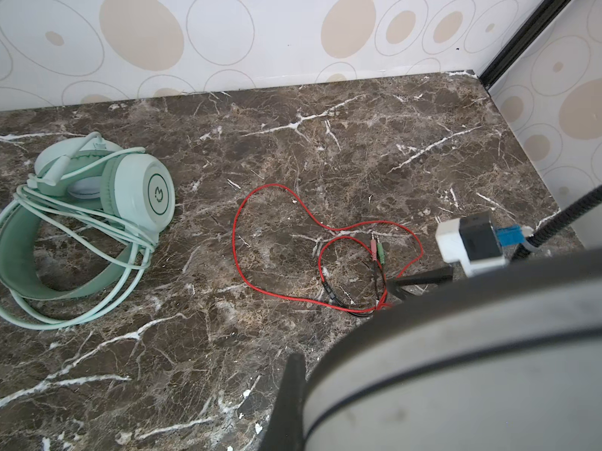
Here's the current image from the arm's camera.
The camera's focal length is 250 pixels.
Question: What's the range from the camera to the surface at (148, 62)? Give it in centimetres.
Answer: ~41.9 centimetres

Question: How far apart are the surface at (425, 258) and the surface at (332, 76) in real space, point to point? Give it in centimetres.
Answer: ~39.3 centimetres

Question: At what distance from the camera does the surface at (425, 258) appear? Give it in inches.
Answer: ~16.6 inches

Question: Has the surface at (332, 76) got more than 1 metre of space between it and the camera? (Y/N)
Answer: N

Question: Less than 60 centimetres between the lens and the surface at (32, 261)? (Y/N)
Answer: Y

